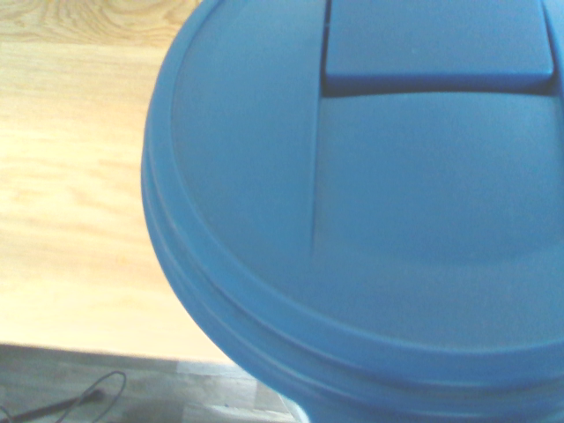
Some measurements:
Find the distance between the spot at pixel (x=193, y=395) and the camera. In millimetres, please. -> 1190 mm
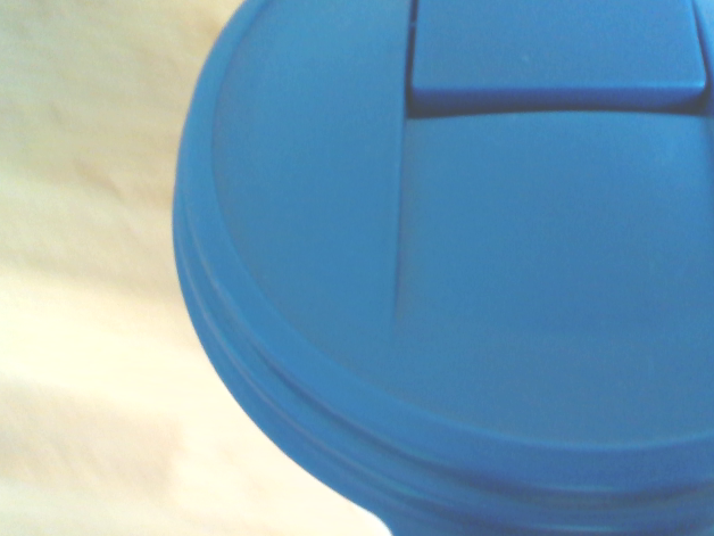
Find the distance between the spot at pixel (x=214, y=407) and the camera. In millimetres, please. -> 369 mm
